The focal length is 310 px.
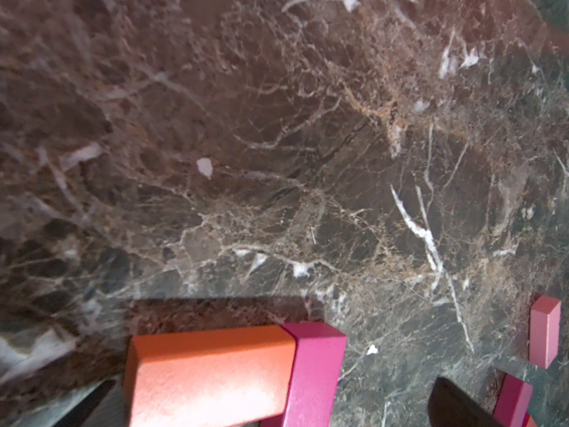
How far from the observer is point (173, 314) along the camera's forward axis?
0.110 metres

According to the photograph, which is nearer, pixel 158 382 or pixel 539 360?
pixel 158 382

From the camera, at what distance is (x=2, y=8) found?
76 millimetres

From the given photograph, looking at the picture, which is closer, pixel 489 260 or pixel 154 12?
pixel 154 12

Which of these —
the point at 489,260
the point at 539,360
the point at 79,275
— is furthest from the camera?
the point at 539,360

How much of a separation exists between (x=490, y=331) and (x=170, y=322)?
0.885 feet

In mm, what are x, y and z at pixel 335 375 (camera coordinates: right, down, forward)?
(23, 68, 141)

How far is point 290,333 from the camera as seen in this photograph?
0.427ft

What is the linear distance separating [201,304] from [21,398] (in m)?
0.056

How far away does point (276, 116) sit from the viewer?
125 mm

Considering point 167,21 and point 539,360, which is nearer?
point 167,21

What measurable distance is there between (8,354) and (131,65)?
85 mm

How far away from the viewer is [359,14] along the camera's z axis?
0.144 meters

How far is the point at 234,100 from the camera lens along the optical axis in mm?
114

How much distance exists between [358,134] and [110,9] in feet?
0.354

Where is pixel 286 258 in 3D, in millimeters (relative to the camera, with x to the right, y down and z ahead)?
(1, 18, 136)

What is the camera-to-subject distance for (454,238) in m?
0.215

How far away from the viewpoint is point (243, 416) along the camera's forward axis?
0.378 ft

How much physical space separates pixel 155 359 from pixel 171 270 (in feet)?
0.089

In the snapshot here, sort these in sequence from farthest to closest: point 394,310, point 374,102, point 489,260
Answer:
point 489,260 → point 394,310 → point 374,102

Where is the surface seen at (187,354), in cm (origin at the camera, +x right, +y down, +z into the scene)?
(-3.2, 4.3, 10.0)

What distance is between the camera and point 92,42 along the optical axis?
8.8cm

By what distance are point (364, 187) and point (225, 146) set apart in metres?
0.077
